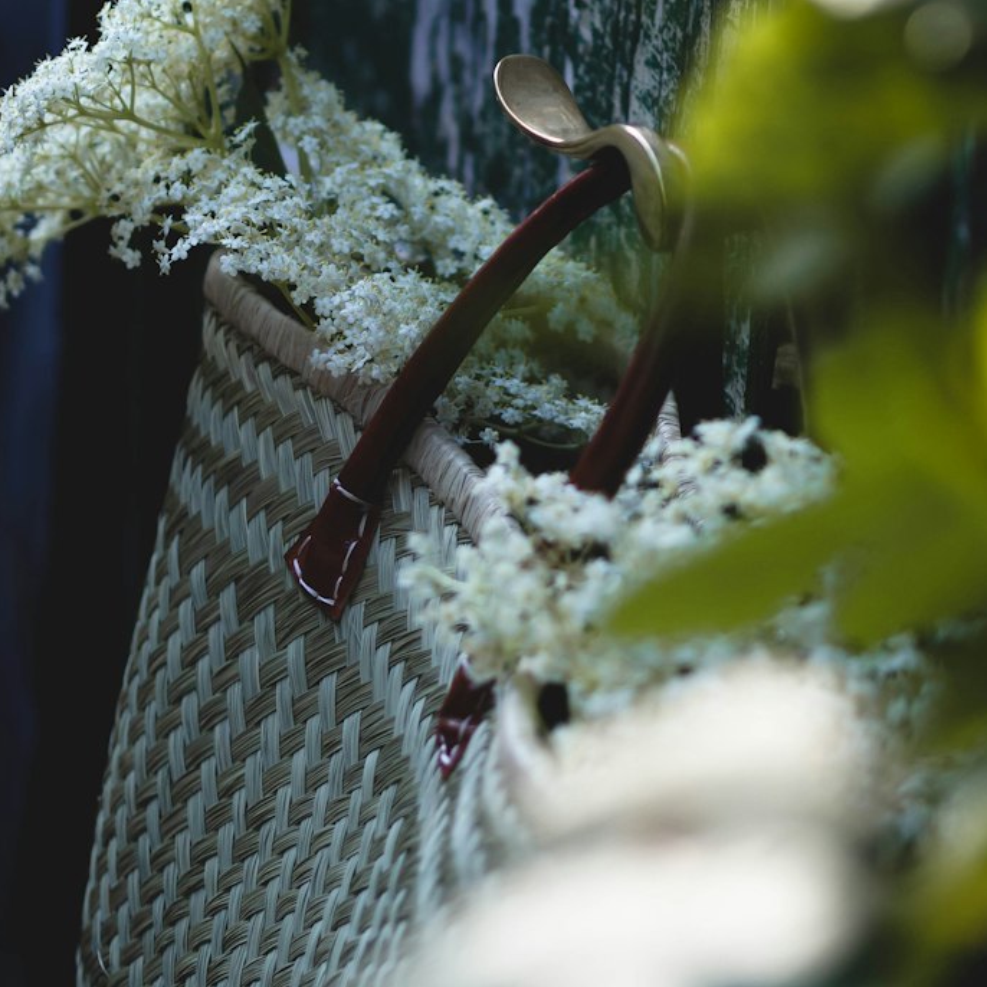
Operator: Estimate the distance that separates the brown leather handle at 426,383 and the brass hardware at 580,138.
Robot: 3.9in
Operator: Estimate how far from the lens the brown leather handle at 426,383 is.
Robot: 35.3in
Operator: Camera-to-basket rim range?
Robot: 37.9in
